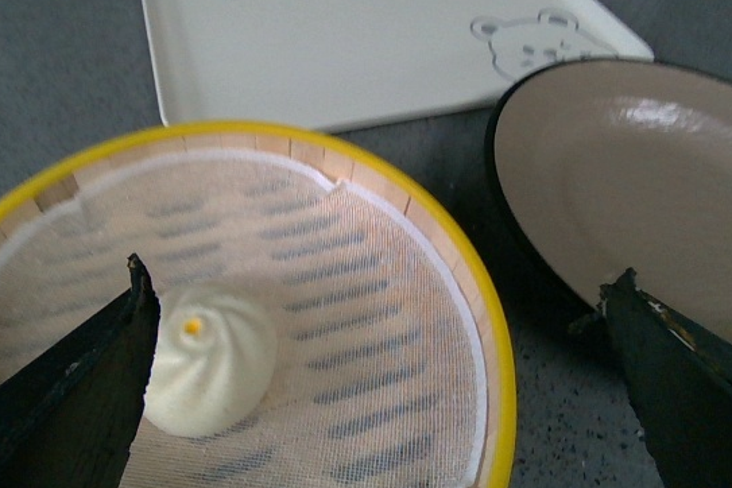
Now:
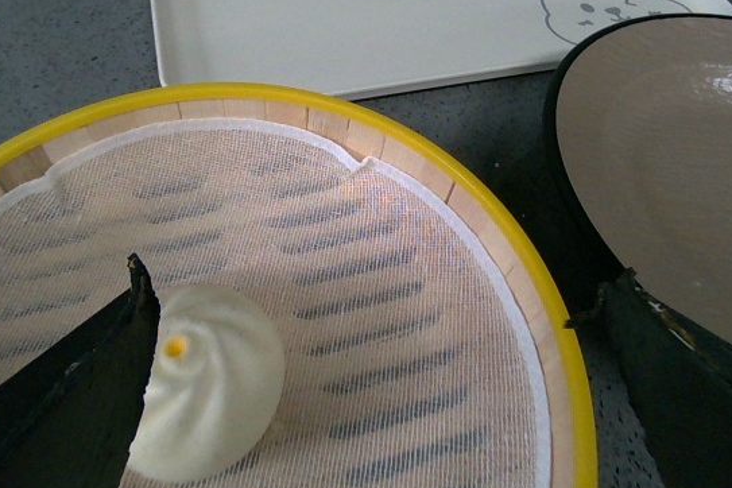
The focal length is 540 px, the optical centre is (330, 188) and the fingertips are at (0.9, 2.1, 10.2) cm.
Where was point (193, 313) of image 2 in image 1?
[204, 301]
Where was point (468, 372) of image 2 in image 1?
[425, 349]
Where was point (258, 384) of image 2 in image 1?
[257, 357]
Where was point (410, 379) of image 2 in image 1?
[378, 356]
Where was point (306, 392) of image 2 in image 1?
[294, 369]
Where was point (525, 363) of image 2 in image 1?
[468, 338]
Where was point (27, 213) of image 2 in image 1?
[59, 231]
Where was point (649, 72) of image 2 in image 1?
[573, 106]
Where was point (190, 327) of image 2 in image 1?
[203, 311]
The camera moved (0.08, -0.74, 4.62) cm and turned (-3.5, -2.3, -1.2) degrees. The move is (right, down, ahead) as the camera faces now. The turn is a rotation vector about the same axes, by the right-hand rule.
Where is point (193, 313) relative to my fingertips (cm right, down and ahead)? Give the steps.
Same point in image 1: (204, 301)
Lens distortion: small
Corrected for the turn = (204, 301) rotated by (3.5, 2.3, 1.2) degrees = (226, 264)
Disparity in y = 264 − 313 = -49 px
Pixels from centre = 264 − 188 = 76 px
Depth = (focal length × move down − pixels from centre × move ahead) ÷ disparity = (540 × (-0.74) − 76 × 4.62) ÷ (-49) = (-399.6 − 351.12) ÷ (-49) = -750.72 ÷ (-49) = 15.3 cm
Right of the camera = (x − centre x) × depth ÷ focal length = (193 − 330) × 15.3 ÷ 540 = -3.9 cm
Down from the camera = (y − centre y) × depth ÷ focal length = (313 − 188) × 15.3 ÷ 540 = 3.5 cm
From the fingertips = (right, down, depth) − fingertips = (-3.9, 3.5, 15.3) − (0.9, 2.1, 10.2) = (-4.8, 1.4, 5.1) cm
Would closing now pinch that exact spot? no
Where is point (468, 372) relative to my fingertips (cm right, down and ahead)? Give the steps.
Same point in image 1: (425, 349)
Lens distortion: small
Corrected for the turn = (425, 349) rotated by (3.5, 2.3, 1.2) degrees = (443, 317)
Disparity in y = 317 − 372 = -55 px
Pixels from centre = 317 − 188 = 129 px
Depth = (focal length × move down − pixels from centre × move ahead) ÷ disparity = (540 × (-0.74) − 129 × 4.62) ÷ (-55) = (-399.6 − 595.98) ÷ (-55) = -995.58 ÷ (-55) = 18.1 cm
Right of the camera = (x − centre x) × depth ÷ focal length = (468 − 330) × 18.1 ÷ 540 = 4.6 cm
Down from the camera = (y − centre y) × depth ÷ focal length = (372 − 188) × 18.1 ÷ 540 = 6.2 cm
From the fingertips = (right, down, depth) − fingertips = (4.6, 6.2, 18.1) − (0.9, 2.1, 10.2) = (3.7, 4.1, 7.9) cm
Would closing now pinch that exact spot? no
